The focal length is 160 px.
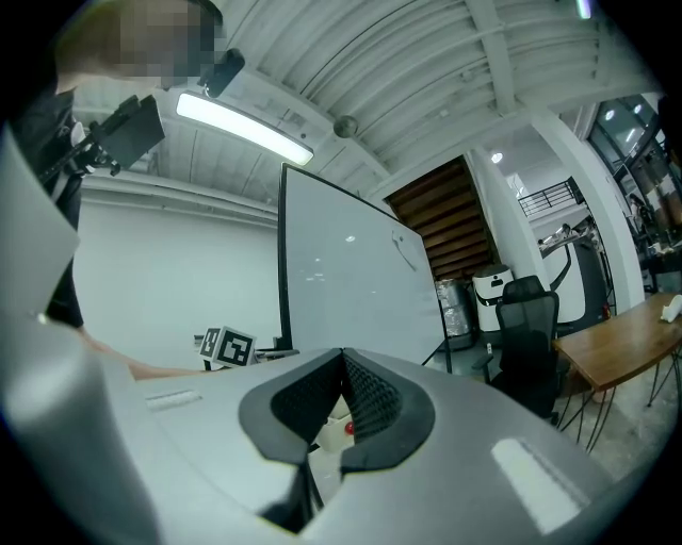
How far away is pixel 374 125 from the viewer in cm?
128.3

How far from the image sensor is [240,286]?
1.785 metres

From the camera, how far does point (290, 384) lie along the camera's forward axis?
6.0cm

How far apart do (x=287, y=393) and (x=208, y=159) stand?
2.287m

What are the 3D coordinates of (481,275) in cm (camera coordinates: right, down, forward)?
(181.0, 6.0, 172.9)

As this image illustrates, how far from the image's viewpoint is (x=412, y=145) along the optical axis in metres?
1.522

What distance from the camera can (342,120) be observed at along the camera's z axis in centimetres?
95.9

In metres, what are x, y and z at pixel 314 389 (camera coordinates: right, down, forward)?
(-0.015, 0.064, 0.074)

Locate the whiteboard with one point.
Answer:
(351, 278)

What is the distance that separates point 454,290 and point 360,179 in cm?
205.2

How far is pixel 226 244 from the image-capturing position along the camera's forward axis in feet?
5.950

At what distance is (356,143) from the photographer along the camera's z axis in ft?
4.364

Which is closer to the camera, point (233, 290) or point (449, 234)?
point (233, 290)

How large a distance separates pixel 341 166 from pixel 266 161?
0.890 meters

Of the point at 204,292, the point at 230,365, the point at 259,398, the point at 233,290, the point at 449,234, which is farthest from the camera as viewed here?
the point at 449,234

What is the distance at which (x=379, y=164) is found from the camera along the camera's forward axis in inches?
63.45

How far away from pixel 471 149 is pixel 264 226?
290.0cm
